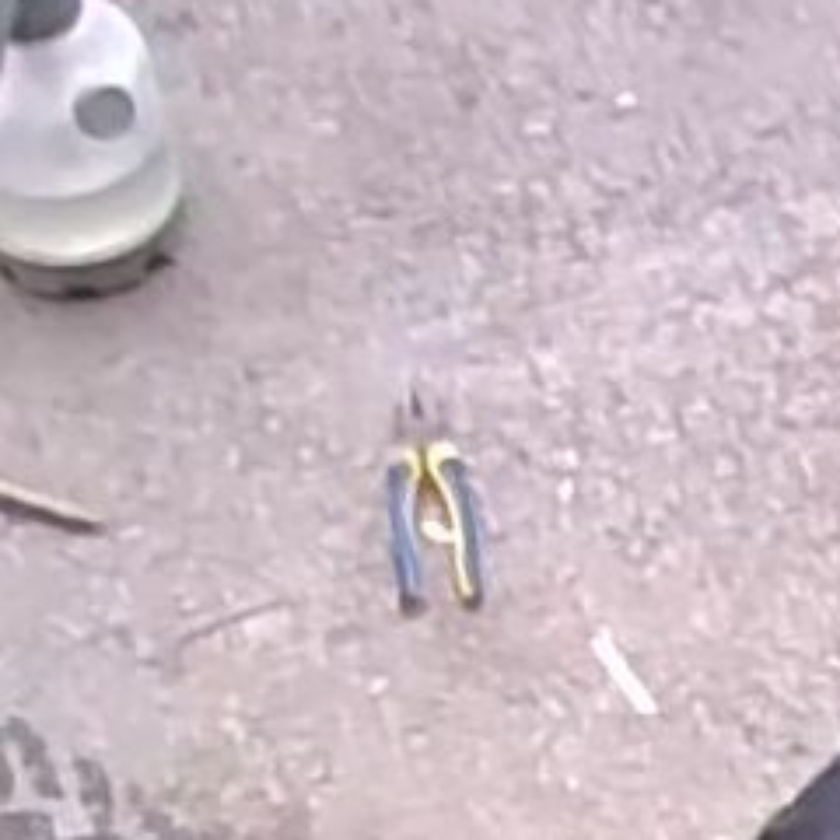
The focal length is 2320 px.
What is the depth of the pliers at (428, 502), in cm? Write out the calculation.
Edge pixels: (402, 402), (425, 606)
True size across the line of sight: about 14.2 cm
Size in the image = sqrt((425 - 402)^2 + (606 - 402)^2) = 205 px
Distance from the camera = focal length * true size / size in the image = 2320 * 14.2 / 205 = 160.7 cm
